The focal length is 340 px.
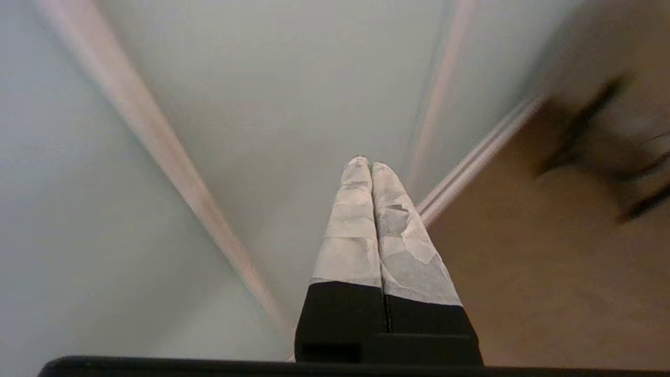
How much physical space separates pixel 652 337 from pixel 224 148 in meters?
1.44

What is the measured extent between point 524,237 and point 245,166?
1.23 metres

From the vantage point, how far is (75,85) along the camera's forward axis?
18.9 centimetres

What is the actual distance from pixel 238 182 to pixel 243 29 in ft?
0.49

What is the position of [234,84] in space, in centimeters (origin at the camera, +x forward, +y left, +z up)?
(26.5, 8.1, 8.3)

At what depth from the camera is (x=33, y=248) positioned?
229mm

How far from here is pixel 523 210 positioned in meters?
1.32

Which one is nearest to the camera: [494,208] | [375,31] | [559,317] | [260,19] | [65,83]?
[65,83]

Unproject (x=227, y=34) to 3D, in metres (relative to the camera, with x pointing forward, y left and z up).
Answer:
(0.236, 0.077, 0.109)

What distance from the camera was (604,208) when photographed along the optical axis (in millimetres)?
1375

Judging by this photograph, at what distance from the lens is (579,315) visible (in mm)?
1108

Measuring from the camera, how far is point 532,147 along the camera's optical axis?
148.5 cm

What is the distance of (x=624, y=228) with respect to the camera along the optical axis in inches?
52.18

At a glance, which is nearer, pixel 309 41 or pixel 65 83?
pixel 65 83

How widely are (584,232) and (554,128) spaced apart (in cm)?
49.2

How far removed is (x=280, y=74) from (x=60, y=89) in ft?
0.51

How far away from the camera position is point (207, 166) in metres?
0.29

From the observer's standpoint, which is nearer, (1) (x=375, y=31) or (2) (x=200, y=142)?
(2) (x=200, y=142)

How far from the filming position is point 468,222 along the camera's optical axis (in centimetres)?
125.4

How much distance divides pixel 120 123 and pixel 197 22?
8.2 centimetres

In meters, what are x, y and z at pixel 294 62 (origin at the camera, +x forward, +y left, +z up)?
(0.296, 0.038, 0.112)

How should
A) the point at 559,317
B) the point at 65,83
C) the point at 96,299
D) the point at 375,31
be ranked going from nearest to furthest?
the point at 65,83 < the point at 96,299 < the point at 375,31 < the point at 559,317

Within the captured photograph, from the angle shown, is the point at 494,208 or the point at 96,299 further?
the point at 494,208
